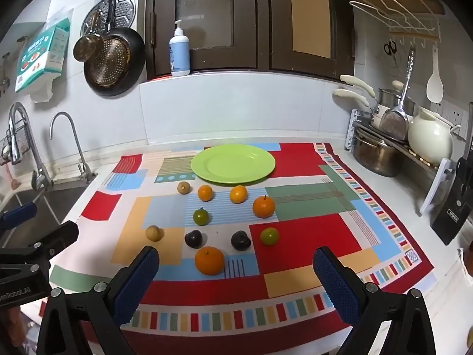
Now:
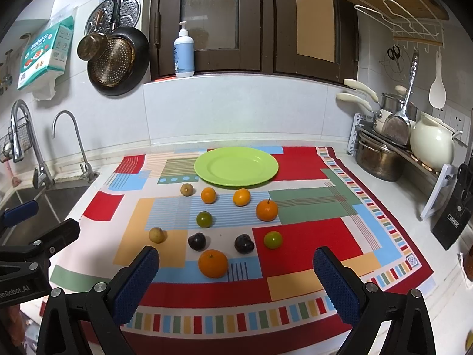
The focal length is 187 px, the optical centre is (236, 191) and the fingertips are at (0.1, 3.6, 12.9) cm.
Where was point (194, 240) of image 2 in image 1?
[190, 237]
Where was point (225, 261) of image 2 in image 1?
[221, 258]
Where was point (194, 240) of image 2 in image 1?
[190, 238]
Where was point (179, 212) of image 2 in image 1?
[175, 210]
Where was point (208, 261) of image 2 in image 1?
[204, 258]
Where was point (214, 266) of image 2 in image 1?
[210, 263]
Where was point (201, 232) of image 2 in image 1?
[198, 230]
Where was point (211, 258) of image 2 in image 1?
[207, 255]
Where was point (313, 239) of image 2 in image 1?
[311, 235]
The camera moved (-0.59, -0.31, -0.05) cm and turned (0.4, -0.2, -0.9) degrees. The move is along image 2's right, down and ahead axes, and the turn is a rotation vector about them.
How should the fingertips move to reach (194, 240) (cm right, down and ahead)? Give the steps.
Same point in image 1: (190, 237)
Lens distortion: small
Without the rotation = (190, 237) rotated by (-0.4, 0.2, 0.9) degrees = (190, 238)
Parallax in x = 190 - 194 = -4 px, too small to triangulate
Depth ≈ 27.2 cm
Right of the camera ≈ -6.3 cm
Down from the camera ≈ 7.4 cm
From the fingertips = (right, down, depth) - fingertips = (-6.3, 7.4, 27.2) - (0.1, 3.6, 12.9) = (-6.4, 3.8, 14.3) cm
Would the fingertips close on that exact spot? no
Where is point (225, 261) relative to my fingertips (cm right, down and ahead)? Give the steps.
Same point in image 1: (221, 258)
Lens distortion: small
Without the rotation = (221, 258) rotated by (-0.4, 0.2, 0.9) degrees = (221, 259)
Parallax in x = 221 - 225 = -4 px, too small to triangulate
Depth ≈ 23.6 cm
Right of the camera ≈ -1.5 cm
Down from the camera ≈ 9.2 cm
From the fingertips = (right, down, depth) - fingertips = (-1.5, 9.2, 23.6) - (0.1, 3.6, 12.9) = (-1.6, 5.6, 10.7) cm
Would the fingertips close on that exact spot? no
